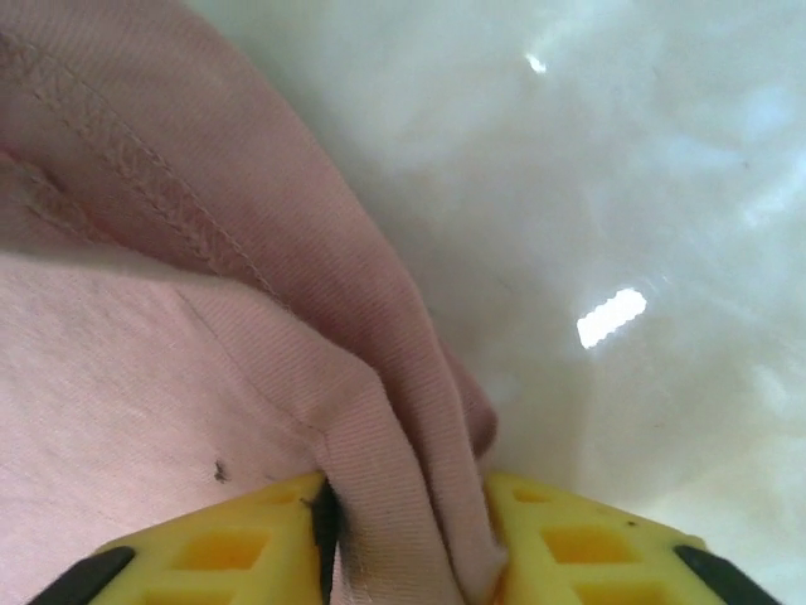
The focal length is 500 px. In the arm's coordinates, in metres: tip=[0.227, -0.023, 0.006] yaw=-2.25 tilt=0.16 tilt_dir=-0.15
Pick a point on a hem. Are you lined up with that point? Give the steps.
Hem: at (391, 478)
Going straight down, the gripper lands at: (406, 495)
Gap right in the picture ≈ -0.002 m
Gap up in the picture ≈ 0.015 m
Picture right, in the arm's axes = (cos(yaw), sin(yaw)) = (cos(-2.25), sin(-2.25)) = (-0.628, -0.778)
Picture up, in the arm's axes = (-sin(yaw), cos(yaw)) = (0.778, -0.628)
Move = gap right × picture right + gap up × picture up = -0.002 × (-0.628, -0.778) + 0.015 × (0.778, -0.628) = (0.013, -0.008) m
New position = tip + move = (0.227, -0.023) + (0.013, -0.008) = (0.240, -0.031) m
Distance to move = √(0.013² + (-0.008)²) = 0.015 m
Lined up (within 0.02 m)? 0.015 < 0.02, so yes
